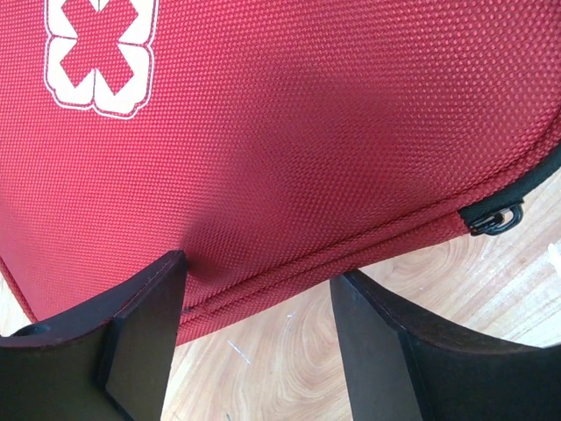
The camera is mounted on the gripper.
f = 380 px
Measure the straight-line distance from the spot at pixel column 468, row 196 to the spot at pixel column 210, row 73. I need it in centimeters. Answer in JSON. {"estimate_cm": 8.5}
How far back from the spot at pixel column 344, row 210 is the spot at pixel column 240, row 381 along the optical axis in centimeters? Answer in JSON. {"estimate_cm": 15.8}
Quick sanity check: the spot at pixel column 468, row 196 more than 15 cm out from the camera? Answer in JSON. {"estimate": false}
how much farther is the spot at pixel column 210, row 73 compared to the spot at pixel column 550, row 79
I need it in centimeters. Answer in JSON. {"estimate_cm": 3.1}
